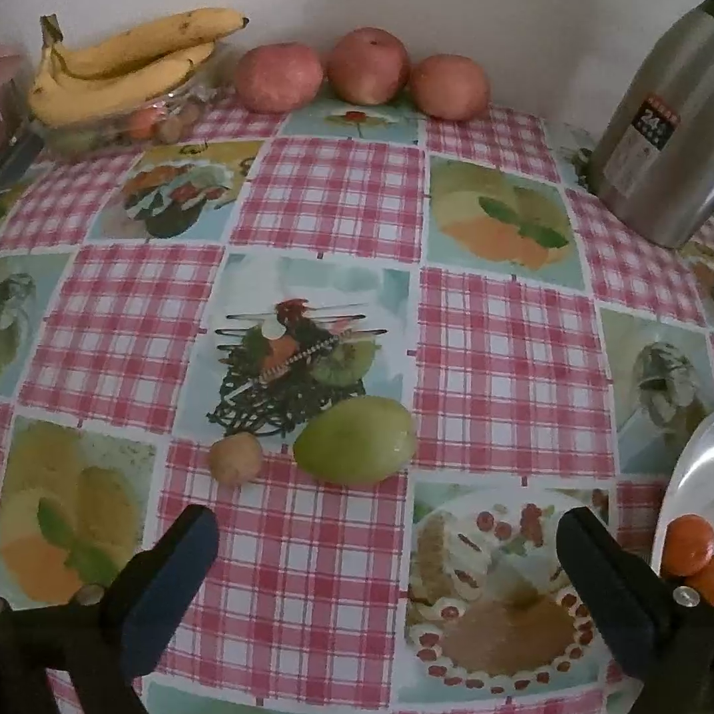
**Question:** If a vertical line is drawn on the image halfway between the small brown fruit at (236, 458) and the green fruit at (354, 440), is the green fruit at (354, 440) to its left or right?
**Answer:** right

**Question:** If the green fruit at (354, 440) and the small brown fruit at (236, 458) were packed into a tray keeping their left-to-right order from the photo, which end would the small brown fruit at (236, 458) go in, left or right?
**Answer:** left

